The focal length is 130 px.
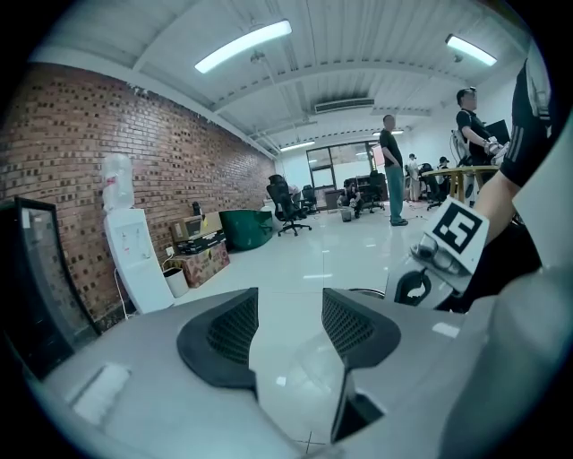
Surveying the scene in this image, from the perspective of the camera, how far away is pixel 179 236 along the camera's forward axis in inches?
50.08

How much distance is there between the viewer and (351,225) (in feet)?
8.220

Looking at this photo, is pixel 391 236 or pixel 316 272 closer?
pixel 316 272

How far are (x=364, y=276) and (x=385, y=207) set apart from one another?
3.716 metres

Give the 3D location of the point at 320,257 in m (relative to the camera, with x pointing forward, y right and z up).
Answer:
(1.432, 0.343, -0.362)

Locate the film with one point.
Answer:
(300, 377)

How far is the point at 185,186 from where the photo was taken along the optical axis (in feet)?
5.105

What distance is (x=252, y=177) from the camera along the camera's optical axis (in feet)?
11.251

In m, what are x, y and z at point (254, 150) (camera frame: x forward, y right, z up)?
(3.715, -1.020, 2.242)

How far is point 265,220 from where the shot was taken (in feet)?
7.985

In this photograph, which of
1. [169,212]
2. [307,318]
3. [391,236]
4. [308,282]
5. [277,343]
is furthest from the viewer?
[391,236]

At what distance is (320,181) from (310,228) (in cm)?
305.6

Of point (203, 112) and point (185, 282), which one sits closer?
point (185, 282)

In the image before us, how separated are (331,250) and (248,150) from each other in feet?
11.039

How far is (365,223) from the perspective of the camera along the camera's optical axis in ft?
7.914

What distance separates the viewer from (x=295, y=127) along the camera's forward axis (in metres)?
3.251

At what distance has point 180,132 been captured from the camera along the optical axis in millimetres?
1398

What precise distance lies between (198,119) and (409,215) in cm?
442.1
